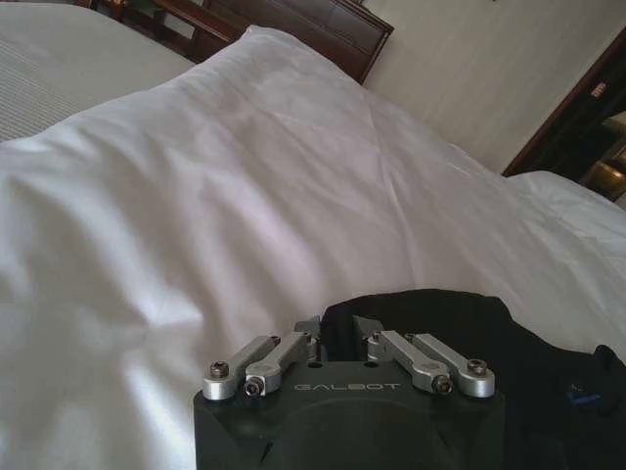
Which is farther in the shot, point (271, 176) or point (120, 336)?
point (271, 176)

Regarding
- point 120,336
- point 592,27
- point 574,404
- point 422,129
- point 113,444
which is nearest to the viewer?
point 113,444

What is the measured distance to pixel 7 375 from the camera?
0.123 m

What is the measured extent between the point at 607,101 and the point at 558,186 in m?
2.275

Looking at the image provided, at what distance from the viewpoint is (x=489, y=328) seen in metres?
0.303

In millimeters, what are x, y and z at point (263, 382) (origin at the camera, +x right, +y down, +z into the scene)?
(-16, 45, 122)

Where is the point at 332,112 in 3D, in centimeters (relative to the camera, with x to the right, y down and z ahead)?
(3.0, -22.1, 66.4)

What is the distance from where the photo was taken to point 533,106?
3152mm

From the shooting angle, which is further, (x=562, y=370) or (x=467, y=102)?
(x=467, y=102)

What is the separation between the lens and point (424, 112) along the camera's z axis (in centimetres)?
320.0

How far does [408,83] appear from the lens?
3.094m

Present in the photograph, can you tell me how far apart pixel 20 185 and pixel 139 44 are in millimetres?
1056

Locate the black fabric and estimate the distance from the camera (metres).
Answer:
(440,324), 0.278 metres

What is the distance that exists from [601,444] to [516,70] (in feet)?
11.211

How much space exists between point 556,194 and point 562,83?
231.0cm

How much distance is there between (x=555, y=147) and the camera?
3194mm

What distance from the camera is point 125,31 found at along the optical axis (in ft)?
3.582

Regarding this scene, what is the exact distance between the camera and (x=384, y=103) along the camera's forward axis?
1.159m
